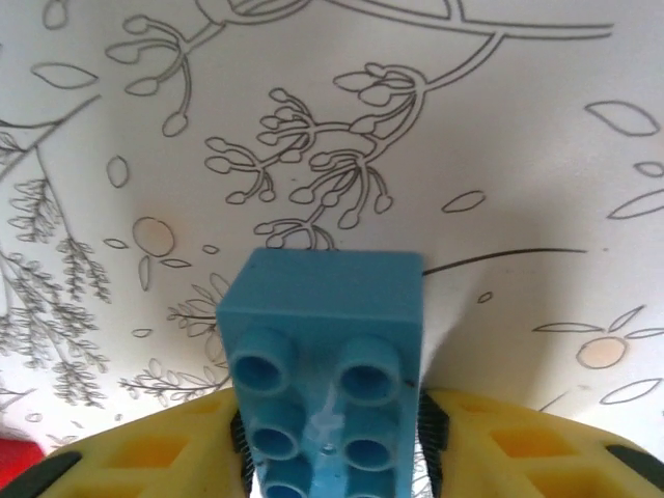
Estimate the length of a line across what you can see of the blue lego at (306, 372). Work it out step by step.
True span ≈ 3.0 cm
Endpoints: (230, 372), (418, 372)
Span in pixels = 418 − 230 = 188 px
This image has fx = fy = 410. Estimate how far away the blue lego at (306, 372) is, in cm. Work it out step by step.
Distance from the camera = focal length × true span ÷ span in pixels = 410 × 3.0 ÷ 188 = 6.5 cm
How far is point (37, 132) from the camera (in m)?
0.073
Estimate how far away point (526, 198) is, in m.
0.064
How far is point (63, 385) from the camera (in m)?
0.110
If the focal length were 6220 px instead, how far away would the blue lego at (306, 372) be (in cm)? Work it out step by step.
Distance from the camera = focal length × true span ÷ span in pixels = 6220 × 3.0 ÷ 188 = 99.3 cm
